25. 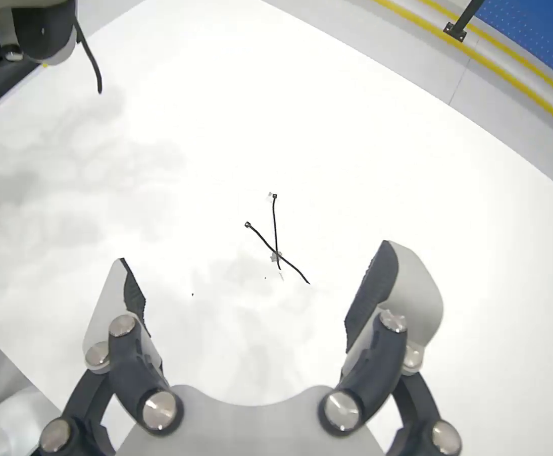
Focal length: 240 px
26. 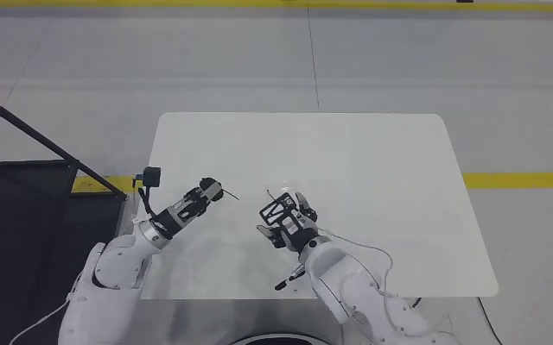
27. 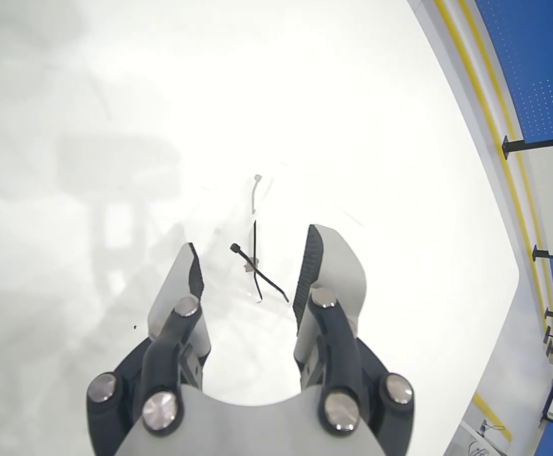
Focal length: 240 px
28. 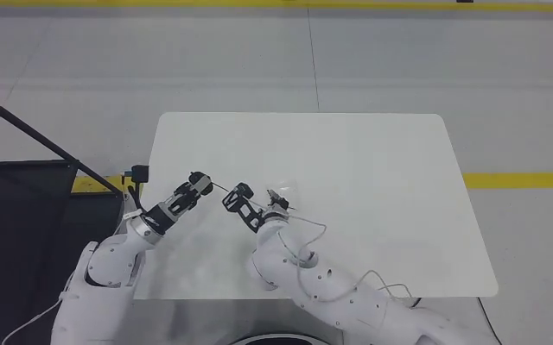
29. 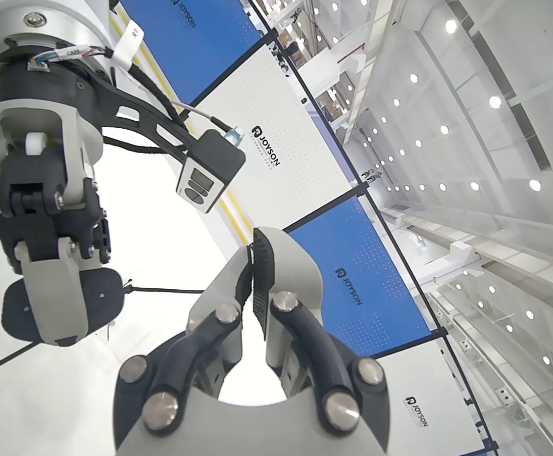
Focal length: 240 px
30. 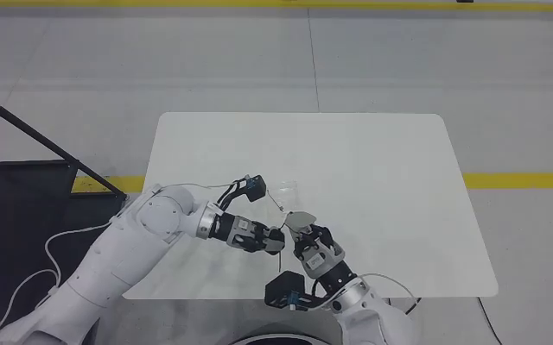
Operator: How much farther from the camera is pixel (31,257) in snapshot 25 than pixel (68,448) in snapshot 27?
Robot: 8.0 centimetres
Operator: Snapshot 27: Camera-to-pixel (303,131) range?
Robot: 22.1 centimetres
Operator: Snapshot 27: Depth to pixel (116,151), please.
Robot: 14.9 centimetres
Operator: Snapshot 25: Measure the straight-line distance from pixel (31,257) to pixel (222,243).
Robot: 18.7 centimetres
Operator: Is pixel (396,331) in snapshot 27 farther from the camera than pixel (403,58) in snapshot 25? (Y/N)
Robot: N
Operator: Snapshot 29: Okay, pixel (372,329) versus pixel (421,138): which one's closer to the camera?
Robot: pixel (372,329)
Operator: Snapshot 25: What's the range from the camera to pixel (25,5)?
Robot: 8.6 centimetres
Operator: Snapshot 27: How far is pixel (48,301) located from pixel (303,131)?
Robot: 22.1 centimetres
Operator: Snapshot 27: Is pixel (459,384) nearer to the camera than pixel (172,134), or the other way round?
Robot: pixel (172,134)
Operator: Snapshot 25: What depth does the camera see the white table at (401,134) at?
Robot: 34.6 centimetres
